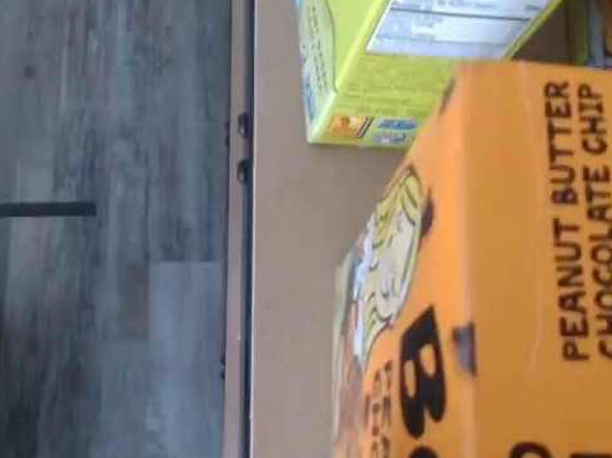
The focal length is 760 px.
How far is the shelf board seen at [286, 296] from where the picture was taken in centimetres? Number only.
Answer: 26.5
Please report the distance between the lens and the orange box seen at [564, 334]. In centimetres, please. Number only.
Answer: 11.9
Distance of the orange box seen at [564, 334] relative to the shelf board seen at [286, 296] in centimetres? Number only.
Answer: 15.4
